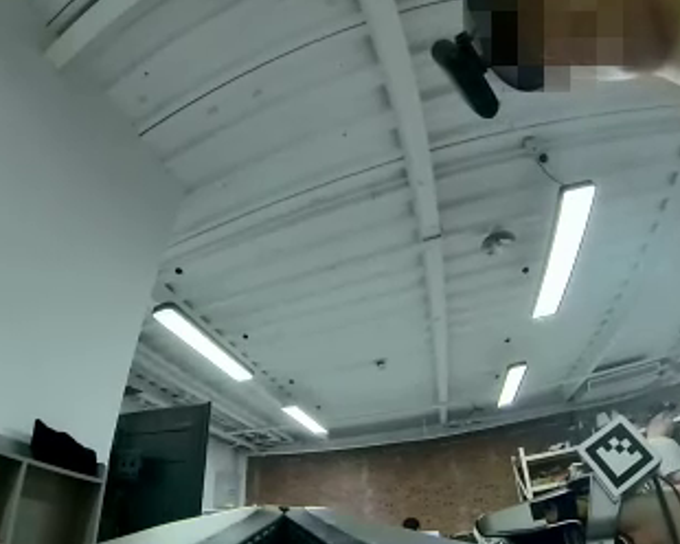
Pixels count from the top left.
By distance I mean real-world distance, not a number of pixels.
how far apart the spot at column 191, row 387 and the spot at column 422, row 273
Tell me briefly.
Answer: Best guess: 9.5 feet.
Which of the two, the spot at column 224, row 150 or the spot at column 246, row 288, is further from the camera? Tell me briefly.
Answer: The spot at column 246, row 288 is more distant.
distance from camera to the spot at column 422, row 273? Tell me briefly.
Answer: 8.6 feet or so.
